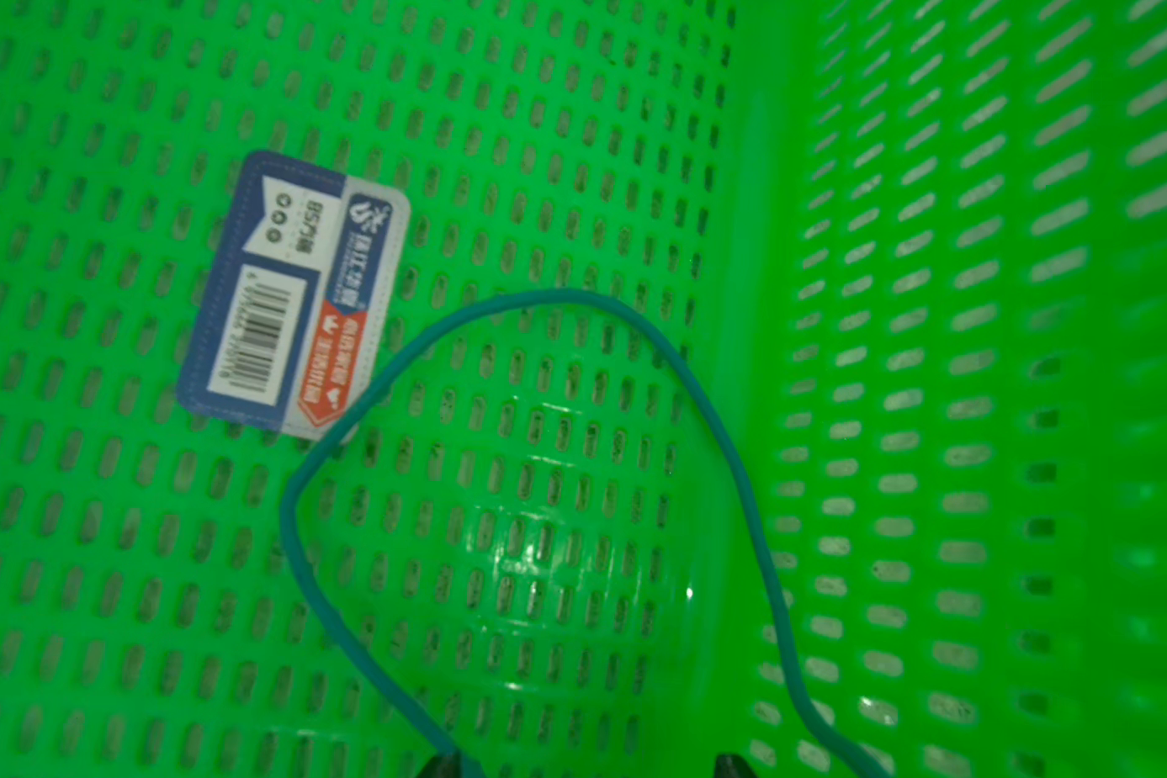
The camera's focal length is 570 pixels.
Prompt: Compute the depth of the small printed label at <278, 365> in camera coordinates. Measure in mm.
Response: The camera is 140 millimetres from the small printed label at <278, 365>.

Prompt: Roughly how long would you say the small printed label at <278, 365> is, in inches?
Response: That's around 2.6 inches.

